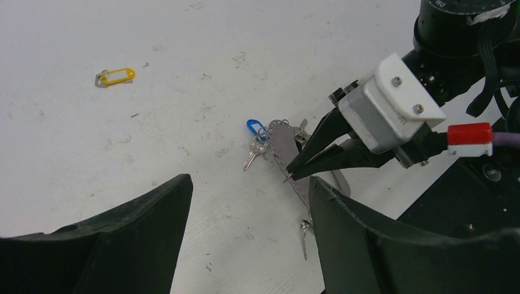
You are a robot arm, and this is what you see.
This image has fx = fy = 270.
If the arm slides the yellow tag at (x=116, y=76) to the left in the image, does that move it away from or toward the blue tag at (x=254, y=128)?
away from
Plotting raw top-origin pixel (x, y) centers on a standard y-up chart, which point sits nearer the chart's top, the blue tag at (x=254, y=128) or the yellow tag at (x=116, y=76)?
the blue tag
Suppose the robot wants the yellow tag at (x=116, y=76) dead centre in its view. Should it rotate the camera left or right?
left
